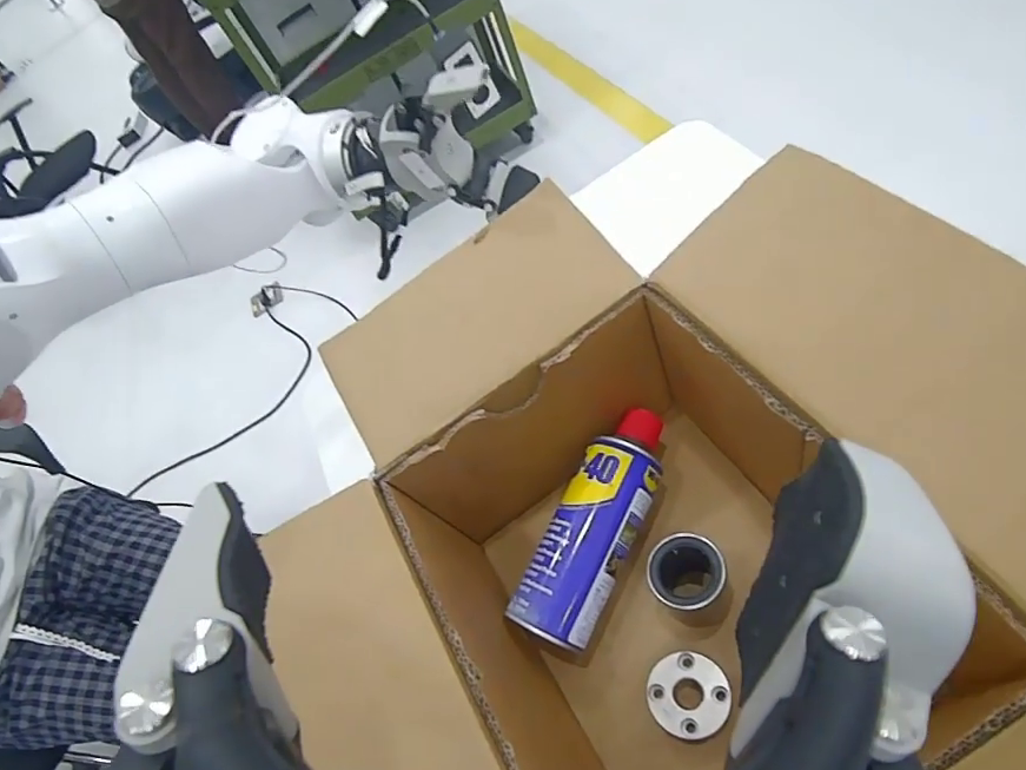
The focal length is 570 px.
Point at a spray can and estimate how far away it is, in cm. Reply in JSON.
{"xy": [567, 585], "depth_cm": 40.1}
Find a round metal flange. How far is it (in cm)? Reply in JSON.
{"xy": [697, 723], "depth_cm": 38.3}
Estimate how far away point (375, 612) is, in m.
0.336
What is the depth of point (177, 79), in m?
2.108
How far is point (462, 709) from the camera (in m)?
0.295
